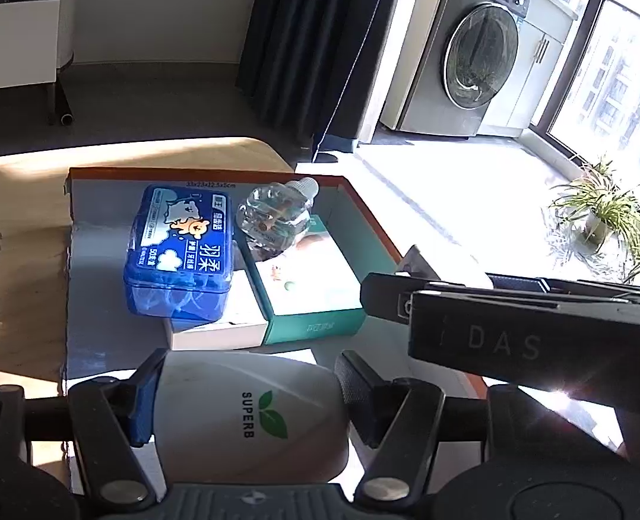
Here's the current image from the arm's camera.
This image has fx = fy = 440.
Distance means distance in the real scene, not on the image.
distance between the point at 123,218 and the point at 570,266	59.9 inches
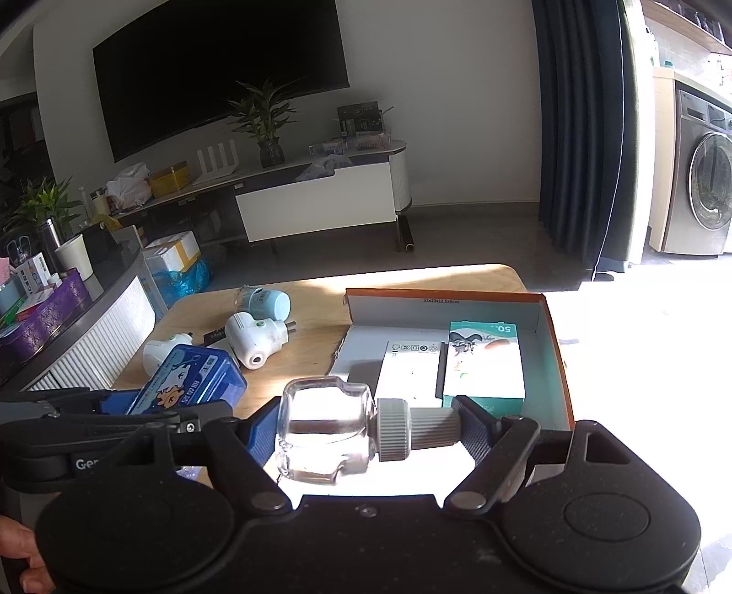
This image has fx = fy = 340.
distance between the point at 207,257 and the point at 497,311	55.3 inches
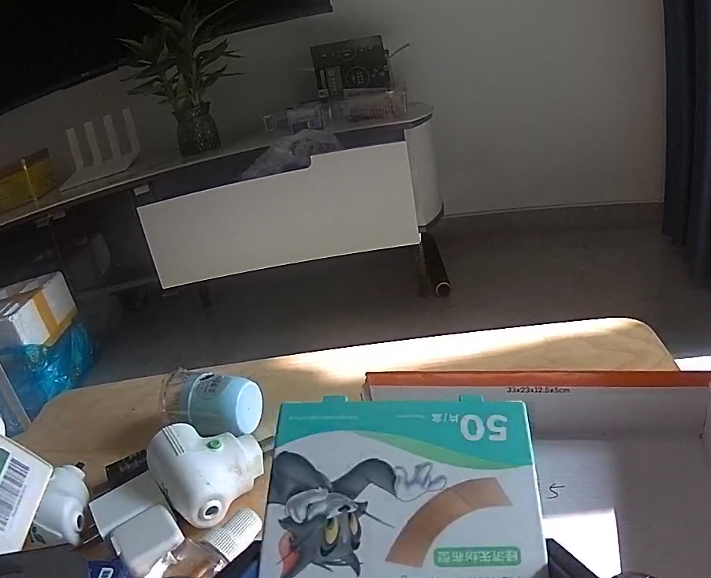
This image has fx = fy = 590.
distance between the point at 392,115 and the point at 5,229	39.0 inches
